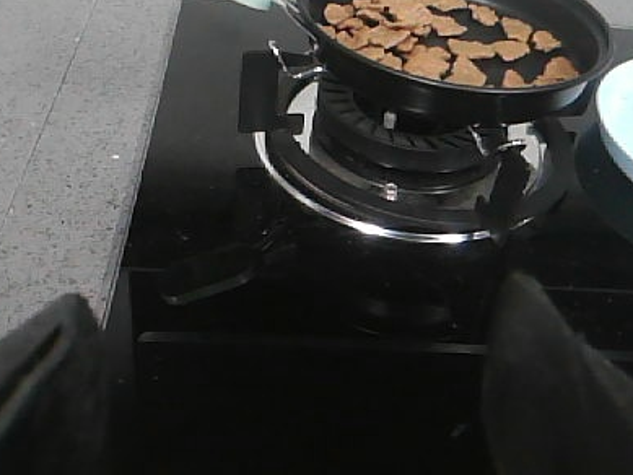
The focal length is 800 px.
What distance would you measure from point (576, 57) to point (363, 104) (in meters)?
0.116

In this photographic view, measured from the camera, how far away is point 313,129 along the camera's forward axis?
0.441 meters

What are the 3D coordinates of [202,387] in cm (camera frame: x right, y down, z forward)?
(-4.6, 6.1, 32.9)

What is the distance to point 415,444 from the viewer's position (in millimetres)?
319

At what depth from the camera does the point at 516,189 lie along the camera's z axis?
0.373m

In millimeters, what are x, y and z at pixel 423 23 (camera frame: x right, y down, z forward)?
(59, -117, 431)

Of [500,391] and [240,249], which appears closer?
[500,391]

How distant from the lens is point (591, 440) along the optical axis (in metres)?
0.092

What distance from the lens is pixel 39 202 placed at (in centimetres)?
40.5

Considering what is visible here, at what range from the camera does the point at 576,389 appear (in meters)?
0.096

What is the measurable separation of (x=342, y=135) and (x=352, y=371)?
134mm

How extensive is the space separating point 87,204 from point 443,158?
0.603 ft

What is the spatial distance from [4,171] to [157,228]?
0.095m

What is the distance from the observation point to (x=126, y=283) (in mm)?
367

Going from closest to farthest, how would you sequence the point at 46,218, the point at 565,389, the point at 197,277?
the point at 565,389 → the point at 197,277 → the point at 46,218

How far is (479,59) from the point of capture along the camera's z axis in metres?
0.416

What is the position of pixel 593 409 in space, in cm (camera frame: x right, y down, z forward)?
(3.1, 1.9, 9.2)

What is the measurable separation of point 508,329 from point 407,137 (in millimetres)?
306

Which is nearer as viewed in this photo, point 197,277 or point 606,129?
point 197,277

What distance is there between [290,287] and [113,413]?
98 millimetres

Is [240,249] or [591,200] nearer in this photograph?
[240,249]

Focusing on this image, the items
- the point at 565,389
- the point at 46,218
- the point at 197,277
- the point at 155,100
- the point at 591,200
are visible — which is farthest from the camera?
the point at 155,100

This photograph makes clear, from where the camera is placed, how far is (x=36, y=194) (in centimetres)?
41.0
